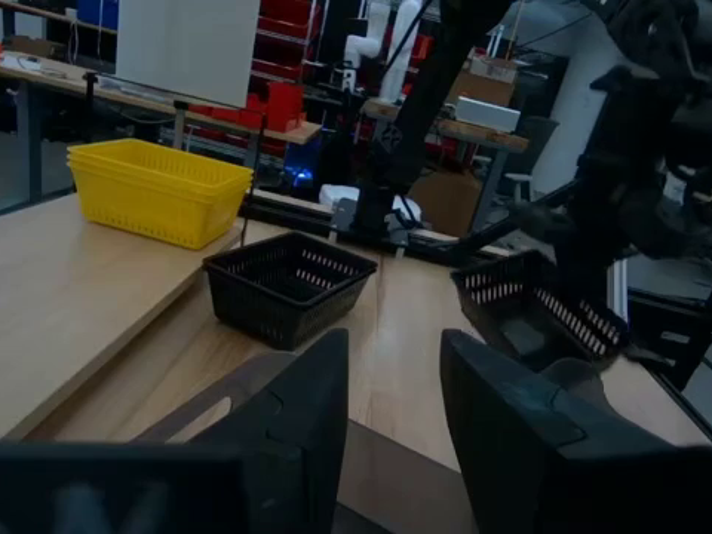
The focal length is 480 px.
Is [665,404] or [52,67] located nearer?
[665,404]

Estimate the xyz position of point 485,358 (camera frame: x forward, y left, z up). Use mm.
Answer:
(88, -24, -17)

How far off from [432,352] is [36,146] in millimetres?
2741

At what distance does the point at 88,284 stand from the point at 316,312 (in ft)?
0.62

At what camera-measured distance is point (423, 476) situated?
1.093ft

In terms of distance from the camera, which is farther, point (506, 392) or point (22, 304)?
point (22, 304)

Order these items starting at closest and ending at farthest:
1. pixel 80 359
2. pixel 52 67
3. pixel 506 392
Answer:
pixel 506 392, pixel 80 359, pixel 52 67

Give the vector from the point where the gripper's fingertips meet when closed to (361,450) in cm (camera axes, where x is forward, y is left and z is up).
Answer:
(23.5, 0.7, -11.2)

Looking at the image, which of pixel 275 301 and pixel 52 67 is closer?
pixel 275 301

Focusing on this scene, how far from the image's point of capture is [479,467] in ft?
0.27

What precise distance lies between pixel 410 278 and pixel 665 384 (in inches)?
13.20

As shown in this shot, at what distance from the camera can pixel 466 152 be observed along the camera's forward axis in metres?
2.81

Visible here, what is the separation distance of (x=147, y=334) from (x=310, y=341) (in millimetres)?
145

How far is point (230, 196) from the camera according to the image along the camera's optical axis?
51.9cm

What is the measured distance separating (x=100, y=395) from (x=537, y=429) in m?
0.34

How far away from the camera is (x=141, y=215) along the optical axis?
48.3 centimetres

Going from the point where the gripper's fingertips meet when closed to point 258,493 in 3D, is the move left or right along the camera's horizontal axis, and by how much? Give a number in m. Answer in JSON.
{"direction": "left", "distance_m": 0.019}

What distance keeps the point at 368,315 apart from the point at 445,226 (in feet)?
7.28

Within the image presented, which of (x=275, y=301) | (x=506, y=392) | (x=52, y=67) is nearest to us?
(x=506, y=392)

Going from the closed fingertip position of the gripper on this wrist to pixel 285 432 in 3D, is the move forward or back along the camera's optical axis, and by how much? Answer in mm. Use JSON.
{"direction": "back", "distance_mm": 48}

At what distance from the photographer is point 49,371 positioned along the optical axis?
288 millimetres

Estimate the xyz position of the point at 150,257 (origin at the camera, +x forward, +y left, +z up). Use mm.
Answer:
(459, 197, 9)

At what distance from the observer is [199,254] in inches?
19.47

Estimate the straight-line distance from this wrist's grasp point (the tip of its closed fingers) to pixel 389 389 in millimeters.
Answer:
322

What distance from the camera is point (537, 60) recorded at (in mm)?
3930

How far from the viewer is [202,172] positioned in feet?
1.84

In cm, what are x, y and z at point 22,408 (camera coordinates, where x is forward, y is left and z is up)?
(25.9, 18.1, -7.7)
